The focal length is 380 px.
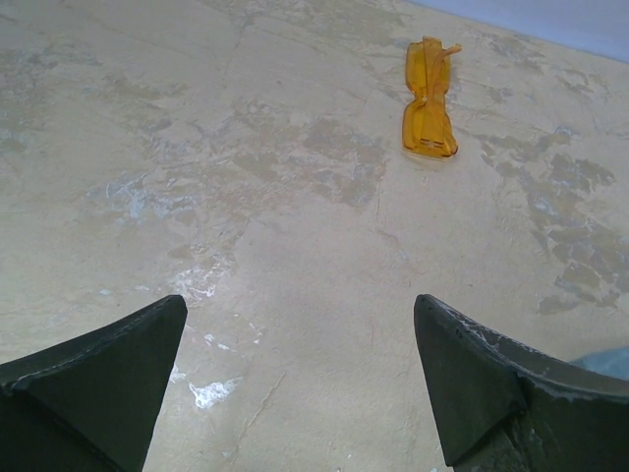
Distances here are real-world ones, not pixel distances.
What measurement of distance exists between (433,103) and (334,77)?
0.10 m

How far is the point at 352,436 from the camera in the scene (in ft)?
0.74

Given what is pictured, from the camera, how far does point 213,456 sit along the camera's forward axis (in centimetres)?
21.2

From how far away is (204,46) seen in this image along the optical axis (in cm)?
36.7

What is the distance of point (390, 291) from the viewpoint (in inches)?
10.63

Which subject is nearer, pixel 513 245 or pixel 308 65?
pixel 513 245

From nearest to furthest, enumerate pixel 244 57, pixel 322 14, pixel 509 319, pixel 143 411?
pixel 143 411 < pixel 509 319 < pixel 244 57 < pixel 322 14

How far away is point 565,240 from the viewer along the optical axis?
1.011ft

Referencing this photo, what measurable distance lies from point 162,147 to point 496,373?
0.30m

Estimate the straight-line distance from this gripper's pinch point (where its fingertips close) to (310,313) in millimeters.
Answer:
111

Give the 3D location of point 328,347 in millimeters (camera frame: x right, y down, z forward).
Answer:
(6, 70, 247)

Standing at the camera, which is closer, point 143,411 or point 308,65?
point 143,411

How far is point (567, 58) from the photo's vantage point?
425mm

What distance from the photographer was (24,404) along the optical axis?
2.56 inches

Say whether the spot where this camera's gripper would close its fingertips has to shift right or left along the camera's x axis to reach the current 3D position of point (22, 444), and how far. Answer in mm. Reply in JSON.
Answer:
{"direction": "left", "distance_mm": 43}

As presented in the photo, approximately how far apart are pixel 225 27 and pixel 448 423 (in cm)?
40.6

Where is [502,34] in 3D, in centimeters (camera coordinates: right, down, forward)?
(21.0, -23.4, 43.3)

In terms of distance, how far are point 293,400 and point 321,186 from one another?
15.9 centimetres

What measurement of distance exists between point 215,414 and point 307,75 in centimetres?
29.9

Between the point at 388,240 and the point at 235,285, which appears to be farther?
the point at 388,240

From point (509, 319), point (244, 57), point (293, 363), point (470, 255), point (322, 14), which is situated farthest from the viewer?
point (322, 14)

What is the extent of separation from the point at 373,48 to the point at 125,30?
24.6 cm

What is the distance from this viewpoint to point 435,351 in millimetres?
121

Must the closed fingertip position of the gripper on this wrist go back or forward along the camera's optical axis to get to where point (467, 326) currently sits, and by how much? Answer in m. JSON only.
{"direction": "back", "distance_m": 0.036}

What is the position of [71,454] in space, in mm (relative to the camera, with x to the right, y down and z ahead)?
(-51, 45, 78)

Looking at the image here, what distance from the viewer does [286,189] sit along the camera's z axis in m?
0.30

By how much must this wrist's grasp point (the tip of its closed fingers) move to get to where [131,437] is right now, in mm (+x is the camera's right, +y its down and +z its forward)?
(-43, 29, -45)
